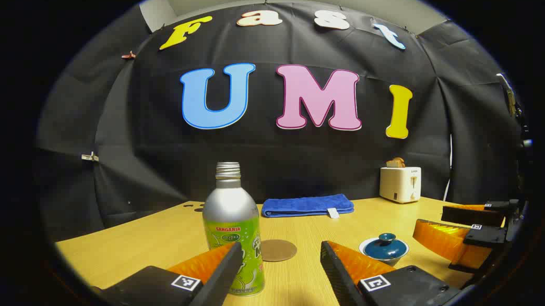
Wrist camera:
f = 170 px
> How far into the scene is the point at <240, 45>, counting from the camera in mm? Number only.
610
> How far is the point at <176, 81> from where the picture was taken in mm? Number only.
618
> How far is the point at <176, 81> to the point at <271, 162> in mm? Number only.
624
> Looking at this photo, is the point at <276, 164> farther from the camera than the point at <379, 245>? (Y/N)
Y.
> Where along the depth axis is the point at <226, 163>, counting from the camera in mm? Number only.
176
